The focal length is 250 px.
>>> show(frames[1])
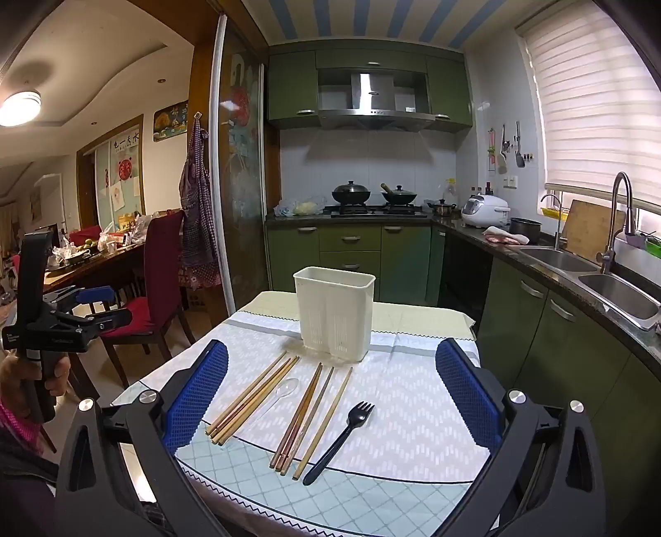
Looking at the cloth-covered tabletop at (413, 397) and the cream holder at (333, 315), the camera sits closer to the cloth-covered tabletop.
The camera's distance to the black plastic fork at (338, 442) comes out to 291 millimeters.
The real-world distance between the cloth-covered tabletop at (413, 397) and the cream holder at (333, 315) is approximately 199 millimeters.
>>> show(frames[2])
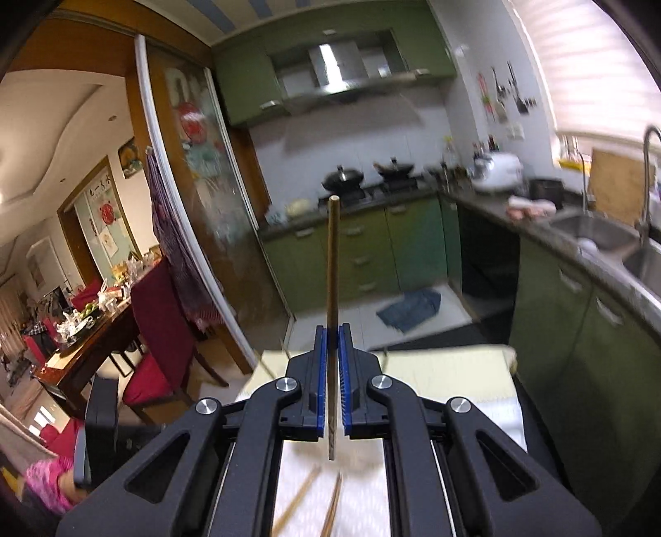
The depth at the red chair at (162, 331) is 1039 millimeters.
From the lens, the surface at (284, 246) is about 1787 millimeters away.
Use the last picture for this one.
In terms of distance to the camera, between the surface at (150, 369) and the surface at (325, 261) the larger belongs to the surface at (325, 261).
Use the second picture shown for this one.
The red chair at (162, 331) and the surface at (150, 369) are 413 millimeters apart.
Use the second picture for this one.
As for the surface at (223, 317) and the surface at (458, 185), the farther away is the surface at (458, 185).
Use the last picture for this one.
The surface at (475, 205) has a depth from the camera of 1094 millimeters.
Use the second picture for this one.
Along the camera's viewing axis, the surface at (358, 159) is 2018 millimeters out.
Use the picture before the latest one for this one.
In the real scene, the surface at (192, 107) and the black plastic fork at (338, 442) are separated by 1751 millimeters, point to point.
